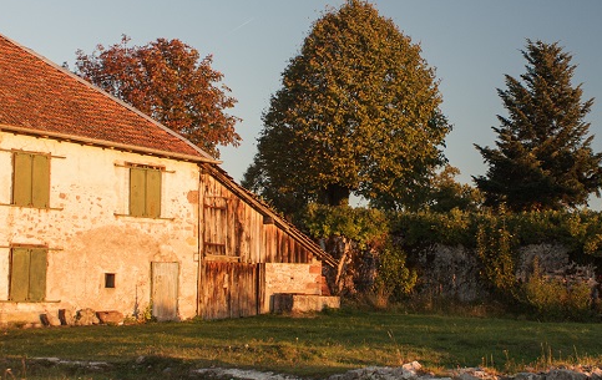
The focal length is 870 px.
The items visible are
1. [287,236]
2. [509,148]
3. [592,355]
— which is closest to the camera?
[592,355]

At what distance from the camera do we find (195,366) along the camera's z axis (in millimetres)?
14844

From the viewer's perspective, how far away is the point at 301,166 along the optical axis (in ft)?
142

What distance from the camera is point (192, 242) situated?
28.8 meters

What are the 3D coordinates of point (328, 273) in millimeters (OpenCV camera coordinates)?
(1026, 3099, 32044)

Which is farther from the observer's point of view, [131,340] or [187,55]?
[187,55]

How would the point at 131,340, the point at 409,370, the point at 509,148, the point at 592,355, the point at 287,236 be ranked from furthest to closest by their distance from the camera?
1. the point at 509,148
2. the point at 287,236
3. the point at 131,340
4. the point at 592,355
5. the point at 409,370

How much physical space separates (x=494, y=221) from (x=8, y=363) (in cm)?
1729

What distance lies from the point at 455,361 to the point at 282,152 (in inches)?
1140

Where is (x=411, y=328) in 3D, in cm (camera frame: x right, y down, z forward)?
(278, 347, 2148)

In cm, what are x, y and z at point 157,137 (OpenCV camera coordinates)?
(-460, -167, 2847)

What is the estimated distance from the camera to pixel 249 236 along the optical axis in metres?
30.0

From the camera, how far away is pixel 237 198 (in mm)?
30169

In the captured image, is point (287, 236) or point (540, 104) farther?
point (540, 104)

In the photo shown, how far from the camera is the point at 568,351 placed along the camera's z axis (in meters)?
16.4

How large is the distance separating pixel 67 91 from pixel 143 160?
3.28 m

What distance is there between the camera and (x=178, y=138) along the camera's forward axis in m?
29.2

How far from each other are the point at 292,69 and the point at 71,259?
864 inches

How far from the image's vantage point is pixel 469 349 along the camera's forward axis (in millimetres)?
17249

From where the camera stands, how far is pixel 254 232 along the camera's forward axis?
30.1 metres

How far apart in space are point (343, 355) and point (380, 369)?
12.1ft

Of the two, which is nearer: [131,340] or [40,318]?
[131,340]

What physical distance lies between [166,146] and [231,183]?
2948mm
